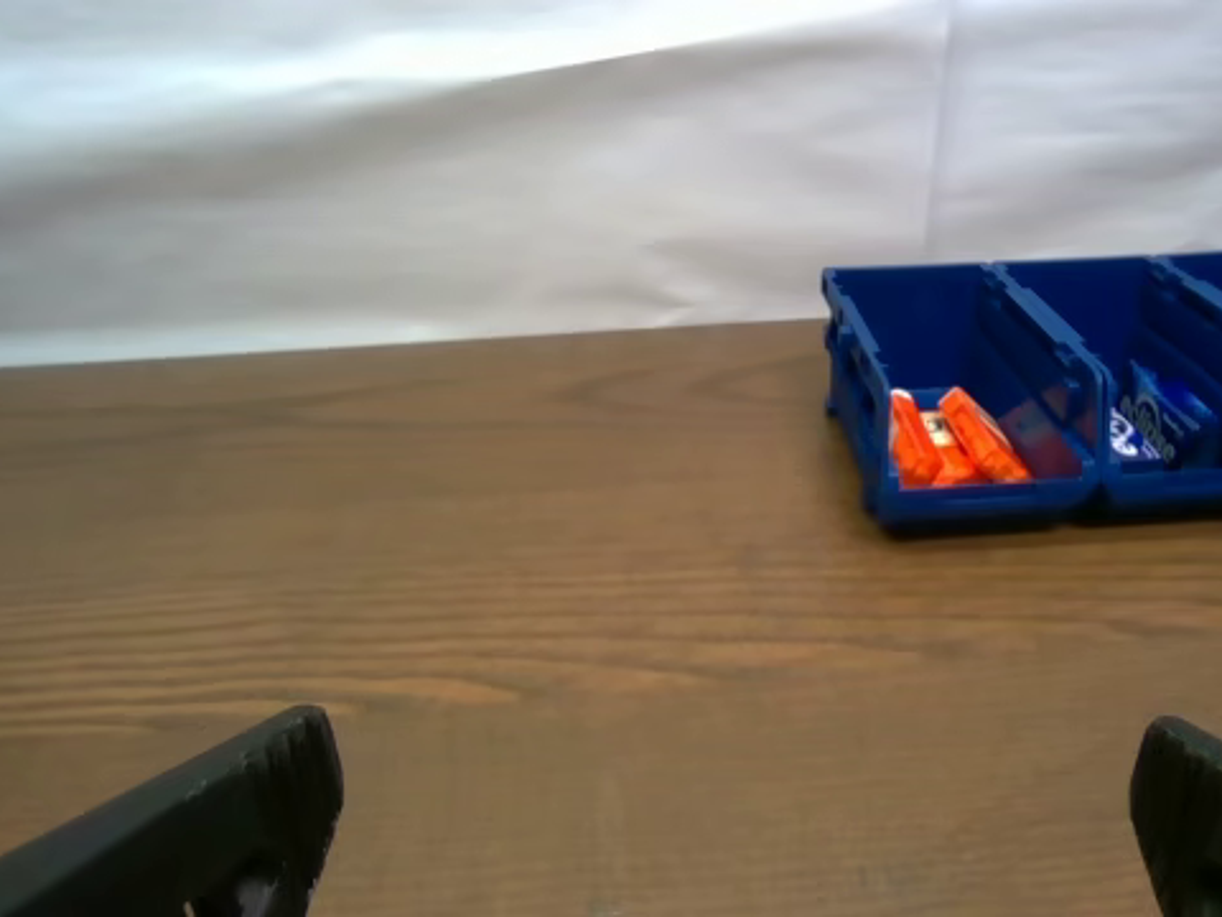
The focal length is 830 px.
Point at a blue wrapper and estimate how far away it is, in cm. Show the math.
Pixel: (1174, 421)
Endpoints: (1147, 440), (1192, 395)
Apparent size = sqrt((1192 - 1147)^2 + (440 - 395)^2) = 64 px
True size: about 3.1 cm
Depth = focal length * true size / apparent size = 830 * 3.1 / 64 = 40.2 cm
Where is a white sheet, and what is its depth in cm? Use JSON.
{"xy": [235, 177], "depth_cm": 53.4}
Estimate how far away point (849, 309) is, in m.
0.418
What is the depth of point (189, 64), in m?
0.499
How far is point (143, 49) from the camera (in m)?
0.494
